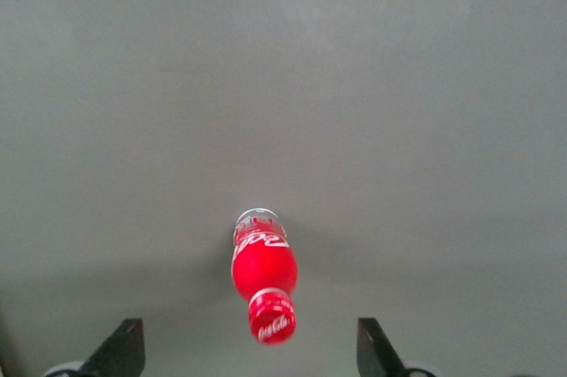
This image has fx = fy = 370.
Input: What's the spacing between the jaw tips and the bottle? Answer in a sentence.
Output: The gap from the gripper tips to the bottle is around 4 inches.
